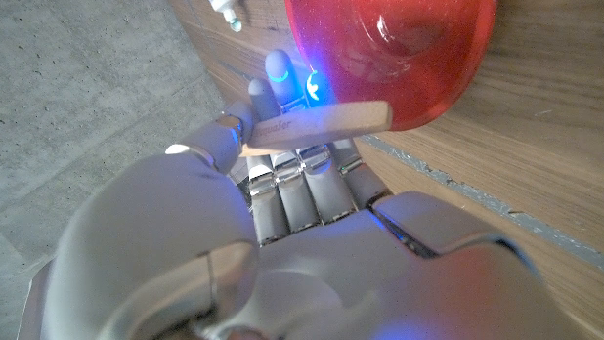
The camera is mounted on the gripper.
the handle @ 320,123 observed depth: 0.115 m
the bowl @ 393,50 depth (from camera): 0.202 m
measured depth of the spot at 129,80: 0.739 m
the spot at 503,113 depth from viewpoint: 0.170 m
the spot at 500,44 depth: 0.148 m
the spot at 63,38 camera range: 0.614 m
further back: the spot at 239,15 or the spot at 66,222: The spot at 66,222
